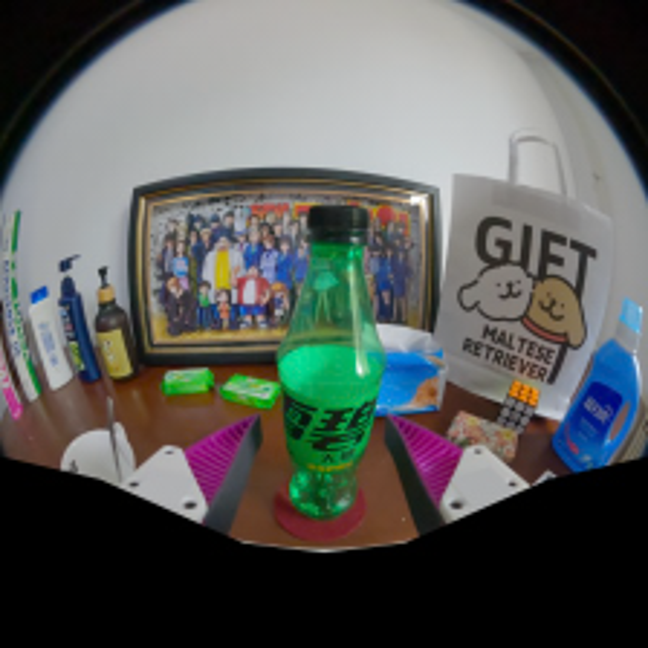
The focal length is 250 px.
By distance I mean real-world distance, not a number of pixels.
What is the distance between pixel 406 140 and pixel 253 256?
0.428 m

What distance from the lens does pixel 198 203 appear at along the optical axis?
384 millimetres

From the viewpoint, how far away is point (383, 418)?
327 millimetres

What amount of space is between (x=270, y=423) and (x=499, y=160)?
860 millimetres

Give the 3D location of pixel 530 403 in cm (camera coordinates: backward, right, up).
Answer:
(-24.4, 28.4, -11.1)

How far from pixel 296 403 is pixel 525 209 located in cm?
39.0

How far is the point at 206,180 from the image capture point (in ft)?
1.176

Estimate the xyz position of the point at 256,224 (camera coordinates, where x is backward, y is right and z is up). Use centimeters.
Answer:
(-41.3, -12.1, 17.5)

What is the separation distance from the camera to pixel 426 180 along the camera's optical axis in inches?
18.86

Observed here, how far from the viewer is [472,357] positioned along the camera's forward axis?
0.363 metres

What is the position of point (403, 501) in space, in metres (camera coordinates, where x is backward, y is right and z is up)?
(-0.199, 0.080, -0.181)

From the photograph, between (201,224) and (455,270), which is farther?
(201,224)

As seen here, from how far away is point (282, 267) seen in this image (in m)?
0.434

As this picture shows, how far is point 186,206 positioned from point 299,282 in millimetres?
262

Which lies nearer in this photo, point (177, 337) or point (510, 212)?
point (510, 212)

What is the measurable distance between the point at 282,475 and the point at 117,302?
530 millimetres

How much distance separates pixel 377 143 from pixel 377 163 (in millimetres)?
51

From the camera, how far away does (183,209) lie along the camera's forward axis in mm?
380

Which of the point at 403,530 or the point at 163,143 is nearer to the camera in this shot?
the point at 403,530

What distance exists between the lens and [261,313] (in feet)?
1.451

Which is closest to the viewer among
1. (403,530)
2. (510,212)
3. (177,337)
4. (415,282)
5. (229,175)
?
(403,530)

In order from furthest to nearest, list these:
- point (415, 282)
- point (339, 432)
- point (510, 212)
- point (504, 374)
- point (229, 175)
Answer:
point (415, 282) > point (229, 175) > point (504, 374) > point (510, 212) > point (339, 432)

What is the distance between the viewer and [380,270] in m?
0.472
